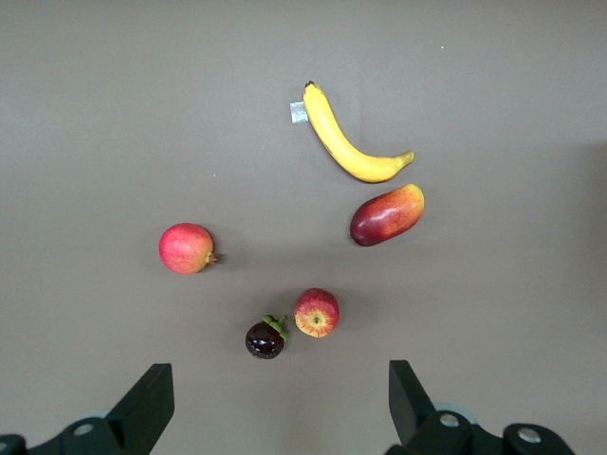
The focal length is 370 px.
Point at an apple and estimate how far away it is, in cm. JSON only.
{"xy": [317, 308], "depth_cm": 54.5}
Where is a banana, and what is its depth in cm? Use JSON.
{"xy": [374, 170], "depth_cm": 52.7}
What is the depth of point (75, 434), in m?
0.101
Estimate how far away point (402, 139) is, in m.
0.554
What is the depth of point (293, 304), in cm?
60.5
